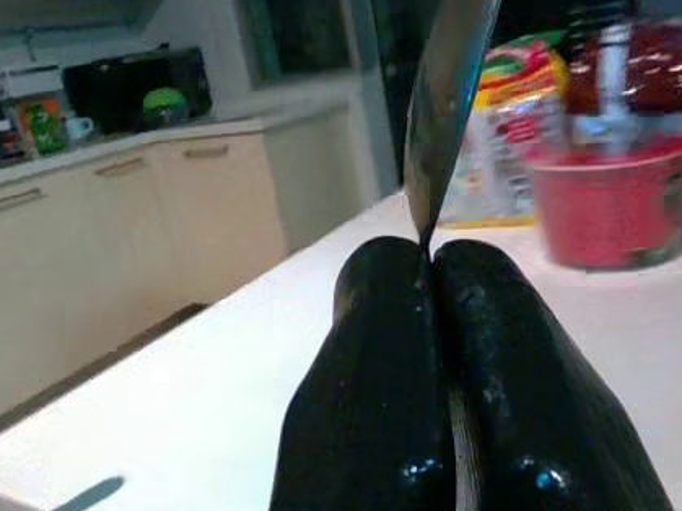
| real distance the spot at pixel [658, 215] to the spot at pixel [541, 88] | 0.173 metres |
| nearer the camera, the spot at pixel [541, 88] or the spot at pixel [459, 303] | the spot at pixel [459, 303] |
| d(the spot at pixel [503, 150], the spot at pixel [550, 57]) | 0.098 metres |
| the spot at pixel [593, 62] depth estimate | 0.535 metres |
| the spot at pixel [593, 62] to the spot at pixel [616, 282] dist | 0.202 metres |
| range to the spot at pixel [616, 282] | 0.450 metres |
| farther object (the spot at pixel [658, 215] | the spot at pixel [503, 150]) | the spot at pixel [503, 150] |
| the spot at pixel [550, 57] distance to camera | 0.582 metres |
